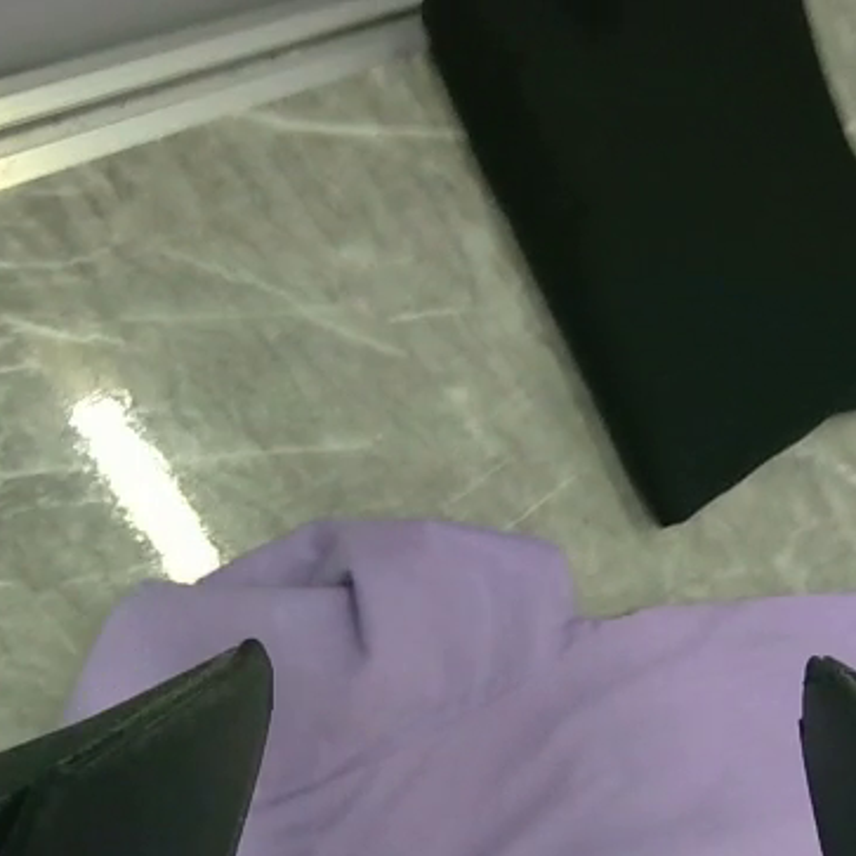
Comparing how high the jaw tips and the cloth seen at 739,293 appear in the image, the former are lower.
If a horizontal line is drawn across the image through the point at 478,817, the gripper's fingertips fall above it.
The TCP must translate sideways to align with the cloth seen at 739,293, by 78 millimeters to the right.
